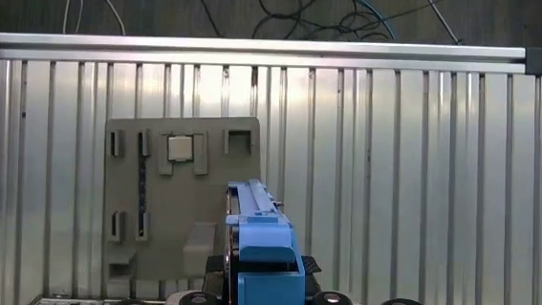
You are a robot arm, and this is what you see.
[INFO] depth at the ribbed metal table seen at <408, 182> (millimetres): 527
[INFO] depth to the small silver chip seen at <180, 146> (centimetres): 51
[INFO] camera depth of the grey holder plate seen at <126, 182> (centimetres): 51
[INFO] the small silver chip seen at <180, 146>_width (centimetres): 3
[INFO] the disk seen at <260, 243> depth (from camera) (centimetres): 12
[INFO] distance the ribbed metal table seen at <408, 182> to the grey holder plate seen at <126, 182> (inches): 15
